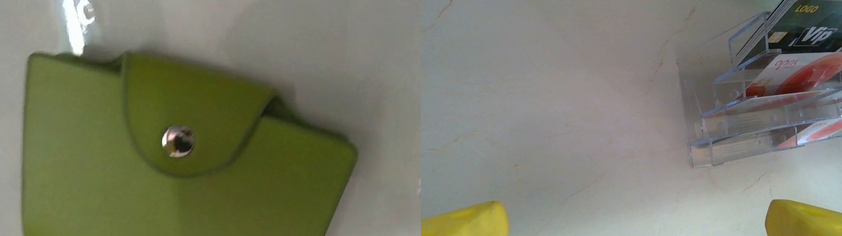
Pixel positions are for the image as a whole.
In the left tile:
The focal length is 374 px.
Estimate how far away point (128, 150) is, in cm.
12.0
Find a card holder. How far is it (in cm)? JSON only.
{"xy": [171, 210], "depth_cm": 12.5}
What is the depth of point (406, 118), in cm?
12.0
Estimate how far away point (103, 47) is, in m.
0.127
